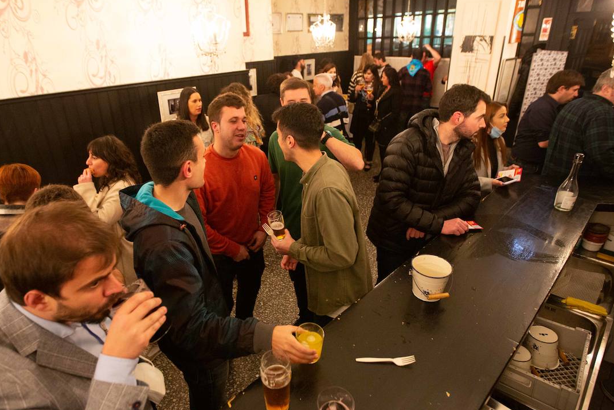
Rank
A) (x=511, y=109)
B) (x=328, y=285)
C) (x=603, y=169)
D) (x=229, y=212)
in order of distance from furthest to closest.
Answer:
(x=511, y=109), (x=603, y=169), (x=229, y=212), (x=328, y=285)

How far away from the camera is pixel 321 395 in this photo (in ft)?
3.26

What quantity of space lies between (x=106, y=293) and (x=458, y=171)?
2.01 metres

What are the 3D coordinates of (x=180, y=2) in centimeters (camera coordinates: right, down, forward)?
(-157, -250, 406)

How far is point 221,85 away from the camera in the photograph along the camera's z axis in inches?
189

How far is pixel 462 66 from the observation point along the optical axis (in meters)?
4.82

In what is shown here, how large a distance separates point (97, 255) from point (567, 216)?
251cm

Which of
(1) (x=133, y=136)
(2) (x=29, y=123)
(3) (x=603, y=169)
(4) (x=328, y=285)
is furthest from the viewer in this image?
(1) (x=133, y=136)

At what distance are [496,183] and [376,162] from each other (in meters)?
3.87

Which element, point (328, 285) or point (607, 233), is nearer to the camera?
point (328, 285)

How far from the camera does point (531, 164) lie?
3686 mm

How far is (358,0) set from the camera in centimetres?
994

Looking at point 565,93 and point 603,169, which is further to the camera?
point 565,93

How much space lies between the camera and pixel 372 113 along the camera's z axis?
6.03 meters

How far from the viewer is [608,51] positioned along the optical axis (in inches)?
228

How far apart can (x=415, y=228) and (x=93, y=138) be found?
3601 millimetres

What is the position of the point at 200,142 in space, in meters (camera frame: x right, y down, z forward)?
(-0.47, -0.28, 1.47)

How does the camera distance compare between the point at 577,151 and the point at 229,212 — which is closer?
the point at 229,212

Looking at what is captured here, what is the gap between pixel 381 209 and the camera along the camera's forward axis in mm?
2296

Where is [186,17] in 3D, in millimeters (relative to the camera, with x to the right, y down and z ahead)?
(-1533, -2364, 4158)

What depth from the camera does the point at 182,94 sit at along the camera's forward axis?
3.78 m

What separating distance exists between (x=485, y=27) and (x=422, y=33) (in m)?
5.12

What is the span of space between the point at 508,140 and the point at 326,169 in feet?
21.6
